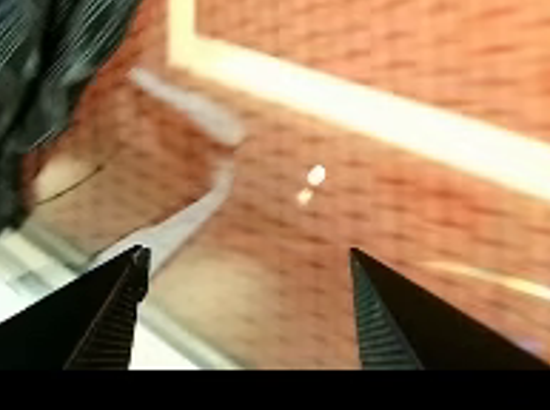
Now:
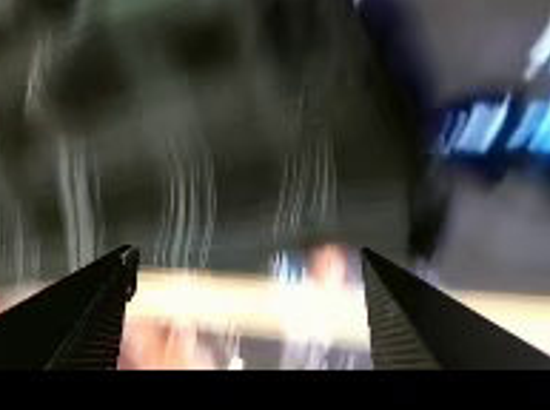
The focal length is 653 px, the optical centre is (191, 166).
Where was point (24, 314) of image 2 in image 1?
on the gripper
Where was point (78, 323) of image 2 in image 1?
on the gripper
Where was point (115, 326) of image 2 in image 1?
on the gripper
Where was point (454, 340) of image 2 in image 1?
on the gripper
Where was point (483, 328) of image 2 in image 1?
on the gripper
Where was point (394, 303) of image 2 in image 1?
on the gripper
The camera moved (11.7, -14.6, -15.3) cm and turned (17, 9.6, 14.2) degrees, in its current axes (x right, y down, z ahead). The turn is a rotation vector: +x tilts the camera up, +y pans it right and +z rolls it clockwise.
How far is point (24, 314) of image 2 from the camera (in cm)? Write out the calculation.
Same point in image 1: it moves with the camera, so can't triangulate
Depth by eye: about 12.4 cm
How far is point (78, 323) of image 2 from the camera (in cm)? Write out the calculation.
Same point in image 1: it moves with the camera, so can't triangulate
Depth by eye: about 12.5 cm
